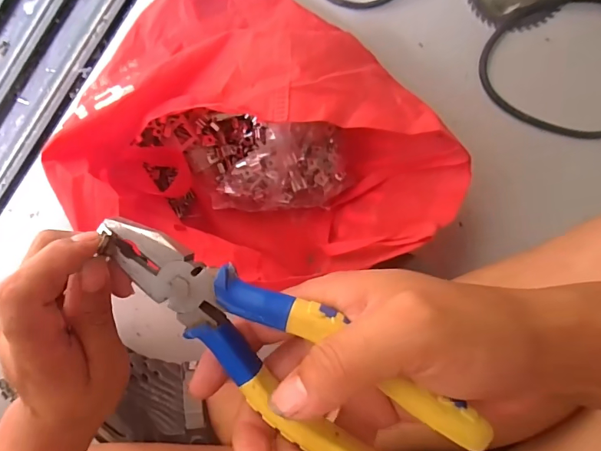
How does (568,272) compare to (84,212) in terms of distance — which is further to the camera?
(84,212)

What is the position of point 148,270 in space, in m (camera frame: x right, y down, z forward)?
(-0.076, 0.022, 0.202)

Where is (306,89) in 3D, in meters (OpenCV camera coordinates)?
(0.001, -0.118, 0.395)

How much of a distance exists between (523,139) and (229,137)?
1.009ft

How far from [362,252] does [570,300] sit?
0.829 feet

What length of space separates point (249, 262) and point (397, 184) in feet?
0.586

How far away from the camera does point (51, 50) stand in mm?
503

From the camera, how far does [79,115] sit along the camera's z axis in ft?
1.175

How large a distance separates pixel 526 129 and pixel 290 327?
0.420 meters

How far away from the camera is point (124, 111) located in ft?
1.248

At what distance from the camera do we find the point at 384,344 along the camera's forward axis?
6.48 inches

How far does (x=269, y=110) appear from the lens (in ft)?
1.285

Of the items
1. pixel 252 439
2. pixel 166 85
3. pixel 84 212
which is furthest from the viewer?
pixel 166 85

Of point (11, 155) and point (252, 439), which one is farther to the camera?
point (11, 155)

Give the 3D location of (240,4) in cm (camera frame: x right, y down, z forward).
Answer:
(-6.8, -23.2, 46.5)

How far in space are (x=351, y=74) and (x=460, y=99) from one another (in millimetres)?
144

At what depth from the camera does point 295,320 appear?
187mm

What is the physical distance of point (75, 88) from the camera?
49.9cm

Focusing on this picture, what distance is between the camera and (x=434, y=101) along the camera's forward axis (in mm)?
518

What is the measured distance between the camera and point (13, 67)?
49.0cm

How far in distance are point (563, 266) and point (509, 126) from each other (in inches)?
9.71

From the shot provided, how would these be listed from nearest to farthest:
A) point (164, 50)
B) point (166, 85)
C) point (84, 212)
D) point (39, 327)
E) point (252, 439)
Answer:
1. point (39, 327)
2. point (252, 439)
3. point (84, 212)
4. point (166, 85)
5. point (164, 50)
